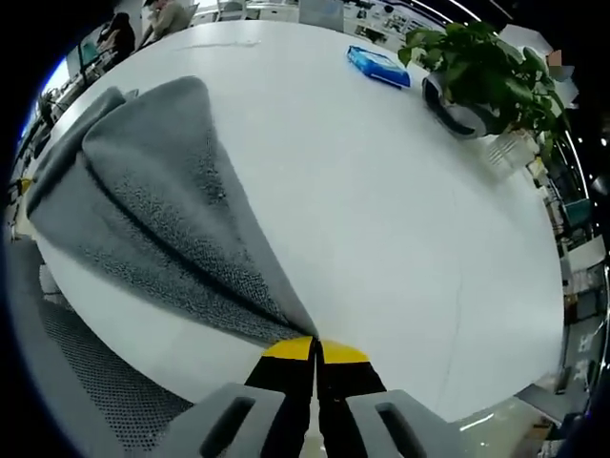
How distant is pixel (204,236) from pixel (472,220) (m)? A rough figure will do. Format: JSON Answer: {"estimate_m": 0.30}
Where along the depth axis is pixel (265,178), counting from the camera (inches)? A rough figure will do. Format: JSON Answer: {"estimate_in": 6}
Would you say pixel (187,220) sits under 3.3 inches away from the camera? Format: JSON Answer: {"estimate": false}
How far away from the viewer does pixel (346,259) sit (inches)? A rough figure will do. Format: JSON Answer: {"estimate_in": 6}
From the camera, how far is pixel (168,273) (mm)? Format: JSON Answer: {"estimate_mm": 109}
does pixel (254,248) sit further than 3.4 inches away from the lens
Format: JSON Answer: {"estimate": true}
